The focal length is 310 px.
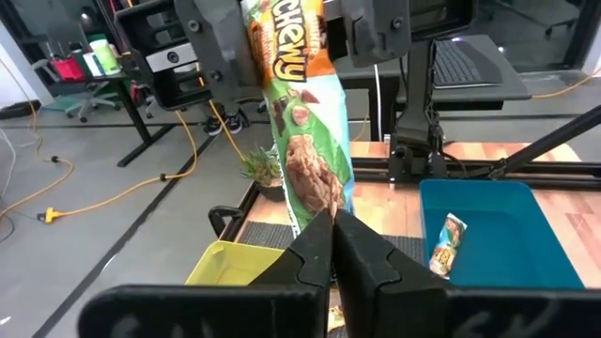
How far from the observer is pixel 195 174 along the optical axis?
260.8 cm

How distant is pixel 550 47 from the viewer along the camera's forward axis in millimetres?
3079

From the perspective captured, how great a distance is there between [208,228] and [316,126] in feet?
6.751

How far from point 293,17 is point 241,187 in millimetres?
2284

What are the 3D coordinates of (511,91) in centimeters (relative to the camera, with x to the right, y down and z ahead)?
(58.5, -22.7, 84.7)

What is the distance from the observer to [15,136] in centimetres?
390.8

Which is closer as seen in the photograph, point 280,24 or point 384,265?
point 384,265

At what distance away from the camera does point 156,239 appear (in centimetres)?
201.8

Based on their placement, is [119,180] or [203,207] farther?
[119,180]

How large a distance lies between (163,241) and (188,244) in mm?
188

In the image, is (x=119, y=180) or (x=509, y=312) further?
(x=119, y=180)

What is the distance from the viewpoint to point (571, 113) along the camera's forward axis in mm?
2486

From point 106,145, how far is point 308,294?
400.5cm

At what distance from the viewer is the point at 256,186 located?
697 mm

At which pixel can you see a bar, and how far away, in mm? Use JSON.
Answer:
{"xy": [305, 141], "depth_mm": 115}

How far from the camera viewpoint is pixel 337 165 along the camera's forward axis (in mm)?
114

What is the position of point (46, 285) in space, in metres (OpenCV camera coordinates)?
(-1.565, 0.693, 1.833)

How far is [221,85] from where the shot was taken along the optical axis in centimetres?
16.1
